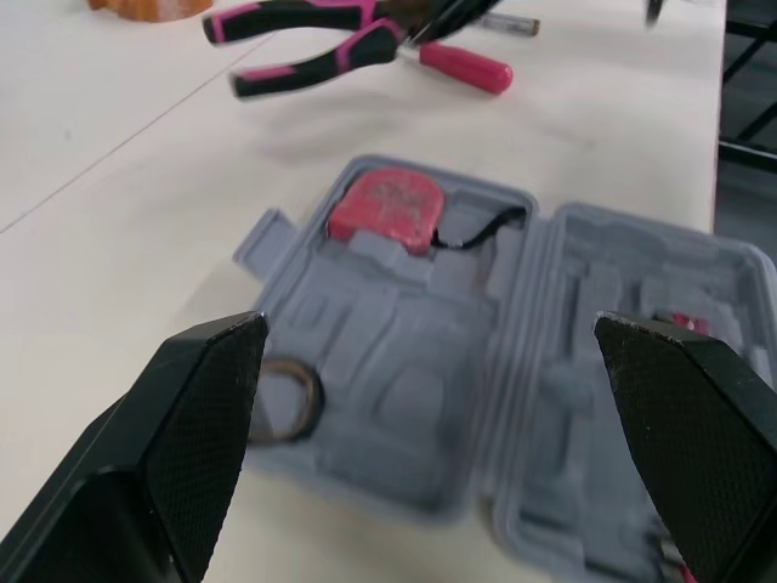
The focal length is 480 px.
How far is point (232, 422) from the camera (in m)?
0.080
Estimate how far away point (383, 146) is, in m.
0.341
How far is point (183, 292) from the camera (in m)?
0.254
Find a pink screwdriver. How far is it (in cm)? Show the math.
Pixel: (469, 66)
Edge pixels: (460, 80), (471, 51)
Span in the image = sqrt((471 - 460)**2 + (80 - 51)**2) = 31 px
Actual span ~ 2.5 cm
Depth = focal length * actual span / span in the image = 480 * 2.5 / 31 = 38.7 cm
